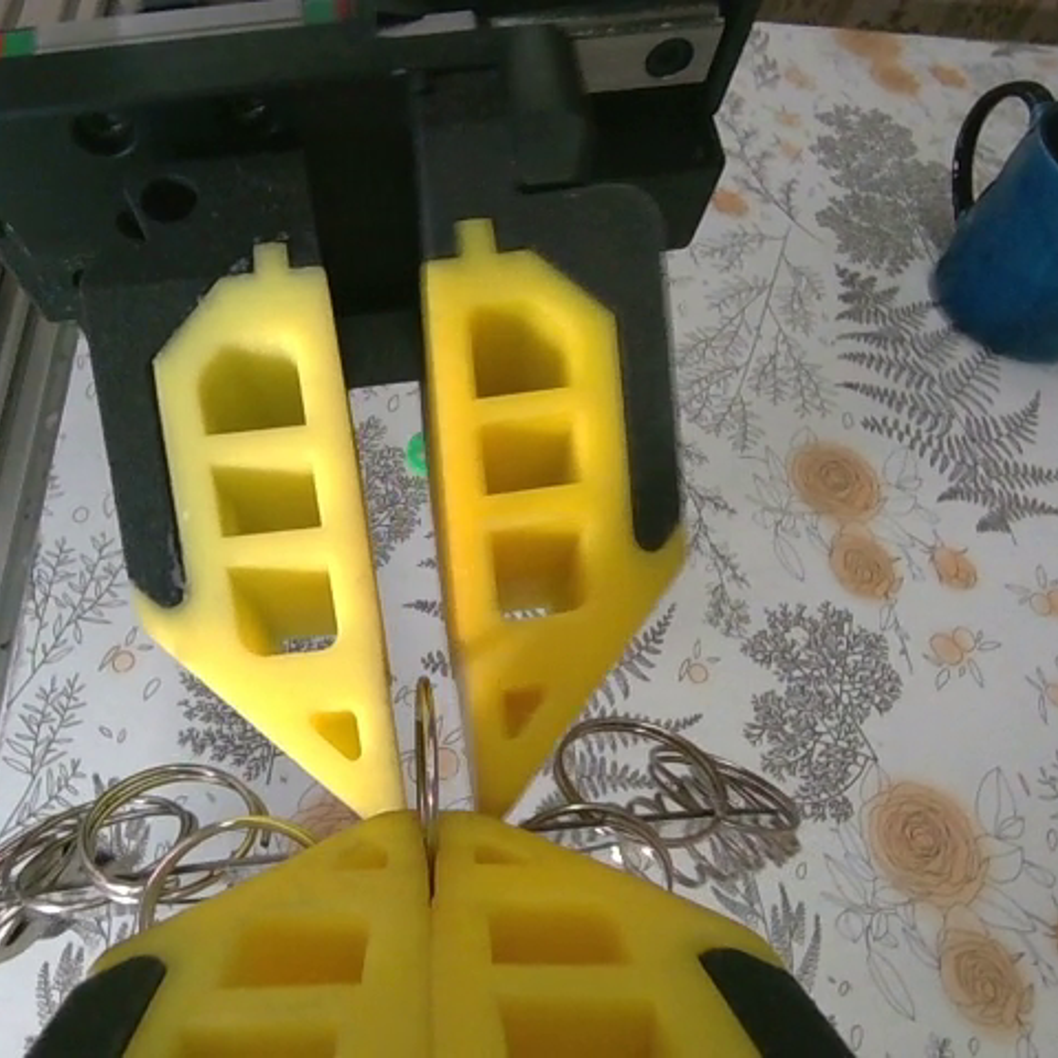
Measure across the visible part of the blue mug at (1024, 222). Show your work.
Real size ≈ 12.6 cm
Edge pixels: (1024, 82), (1024, 360)
Apparent size = 360 − 82 = 278 px
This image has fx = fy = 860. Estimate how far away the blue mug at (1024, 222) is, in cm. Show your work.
Depth = focal length × real size ÷ apparent size = 860 × 12.6 ÷ 278 = 39.0 cm
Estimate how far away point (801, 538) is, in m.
0.347
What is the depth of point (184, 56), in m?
0.096
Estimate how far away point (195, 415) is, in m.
0.091
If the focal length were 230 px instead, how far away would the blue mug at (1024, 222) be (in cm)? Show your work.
Depth = focal length × real size ÷ apparent size = 230 × 12.6 ÷ 278 = 10.4 cm
